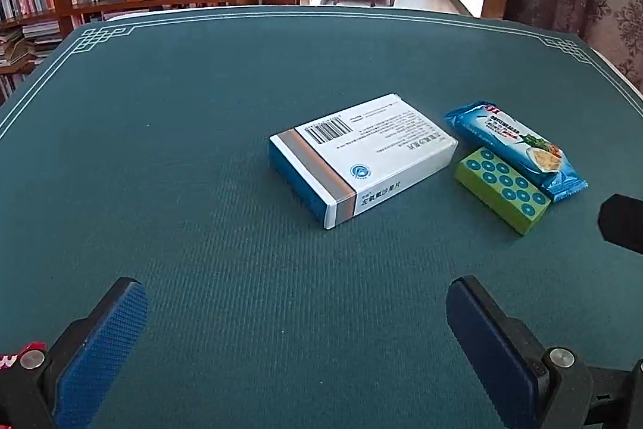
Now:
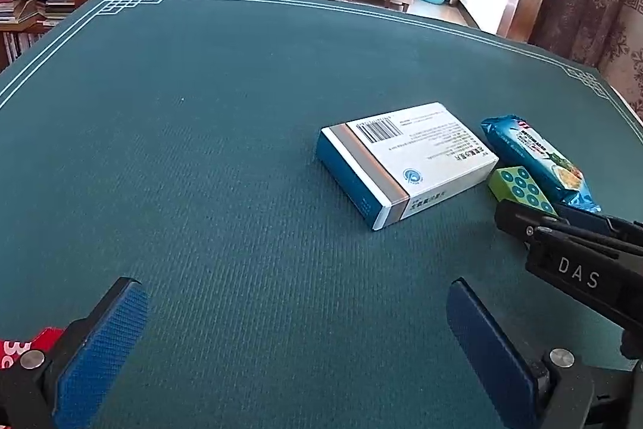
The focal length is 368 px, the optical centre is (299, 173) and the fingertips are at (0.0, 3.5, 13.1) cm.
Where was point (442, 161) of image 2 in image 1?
[393, 152]
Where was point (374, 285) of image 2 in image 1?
[327, 282]
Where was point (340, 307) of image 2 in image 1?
[292, 305]
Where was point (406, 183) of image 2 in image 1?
[353, 180]
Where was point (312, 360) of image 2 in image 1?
[266, 359]
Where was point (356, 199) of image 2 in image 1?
[307, 201]
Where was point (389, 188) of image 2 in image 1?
[334, 186]
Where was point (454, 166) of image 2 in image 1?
[406, 156]
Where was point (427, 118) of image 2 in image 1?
[379, 111]
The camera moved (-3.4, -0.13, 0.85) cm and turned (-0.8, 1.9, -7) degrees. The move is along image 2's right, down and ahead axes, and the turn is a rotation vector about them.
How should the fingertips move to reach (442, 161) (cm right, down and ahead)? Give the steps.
In image 1: (393, 152)
Lens distortion: too large to triangulate
Depth ≈ 20.5 cm
Right of the camera ≈ 8.4 cm
Down from the camera ≈ -0.7 cm
From the fingertips = (right, down, depth) - fingertips = (8.4, -0.7, 20.5) - (0.0, 3.5, 13.1) = (8.4, -4.2, 7.4) cm
If I closed now, would that point be between the fingertips? no
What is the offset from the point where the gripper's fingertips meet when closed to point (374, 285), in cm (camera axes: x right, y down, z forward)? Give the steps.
In image 1: (327, 282)
Lens distortion: small
Corrected for the turn = (327, 282) rotated by (0.8, -1.9, 7) degrees = (302, 278)
Shift in x = 302 - 374 = -72 px
Pixels from centre = 302 - 299 = 3 px
Depth = (focal length · move right - pixels from centre · move ahead) / shift = (368 · (-3.4) - 3 · 0.85) / (-72) = (-1251.2 - 2.55) / (-72) = -1253.75 / (-72) = 17.4 cm
Right of the camera ≈ 3.7 cm
Down from the camera ≈ 5.5 cm
From the fingertips = (right, down, depth) - fingertips = (3.7, 5.5, 17.4) - (0.0, 3.5, 13.1) = (3.7, 2.0, 4.3) cm
If I closed now, would that point be between the fingertips? no
